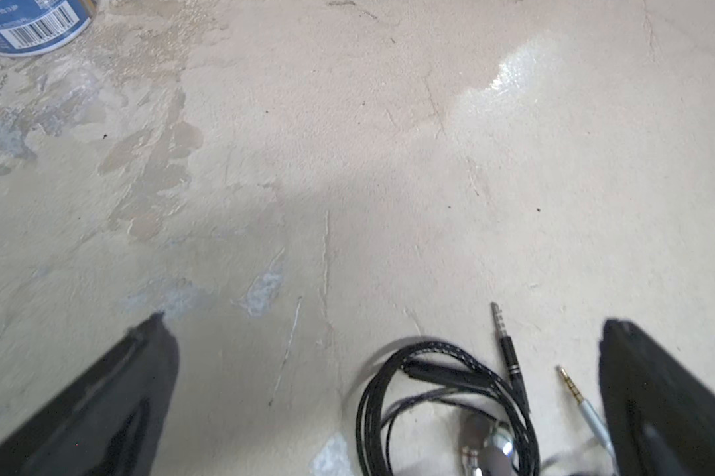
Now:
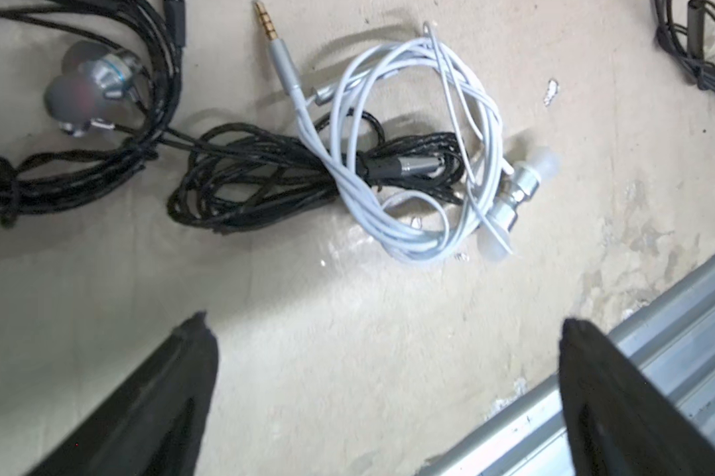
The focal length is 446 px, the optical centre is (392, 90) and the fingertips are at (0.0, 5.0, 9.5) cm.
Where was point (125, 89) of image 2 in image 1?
[514, 455]
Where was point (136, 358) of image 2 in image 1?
out of view
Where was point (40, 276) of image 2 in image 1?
out of view
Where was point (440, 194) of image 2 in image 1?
out of view
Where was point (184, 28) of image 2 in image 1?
[526, 398]
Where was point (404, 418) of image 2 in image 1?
out of view
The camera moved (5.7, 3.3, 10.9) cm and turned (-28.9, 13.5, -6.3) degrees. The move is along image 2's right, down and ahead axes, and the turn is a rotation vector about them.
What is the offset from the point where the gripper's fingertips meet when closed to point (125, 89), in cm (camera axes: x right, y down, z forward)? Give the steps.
Same point in image 1: (514, 455)
Lens distortion: small
Without the rotation = (514, 455) rotated by (28.9, -13.5, 6.3) degrees = (370, 171)
Disparity in x = 370 - 125 = 245 px
Pixels from centre = 370 - 392 = -22 px
Depth = (focal length · move right - pixels from centre · move ahead) / disparity = (446 · 5.7 - (-22) · 10.9) / 245 = (2542.2 - (-239.8)) / 245 = 2782 / 245 = 11.4 cm
Right of the camera = (x - centre x) · depth / focal length = (125 - 392) · 11.4 / 446 = -6.8 cm
Down from the camera = (y - centre y) · depth / focal length = (89 - 90) · 11.4 / 446 = 0.0 cm
Offset = (right, down, depth) - fingertips = (-6.8, 0.0, 11.4) - (0.0, 5.0, 9.5) = (-6.8, -5.0, 1.9) cm
If I closed now, would that point be between the fingertips? no
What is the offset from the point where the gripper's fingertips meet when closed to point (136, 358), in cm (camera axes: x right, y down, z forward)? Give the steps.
Same point in image 1: out of view, so can't triangulate
Estimated depth ≈ 12.8 cm
Right of the camera ≈ -7.3 cm
Down from the camera ≈ 7.2 cm
Offset = (right, down, depth) - fingertips = (-7.3, 7.2, 12.8) - (0.0, 5.0, 9.5) = (-7.3, 2.2, 3.3) cm
If I closed now, would that point be between the fingertips? no
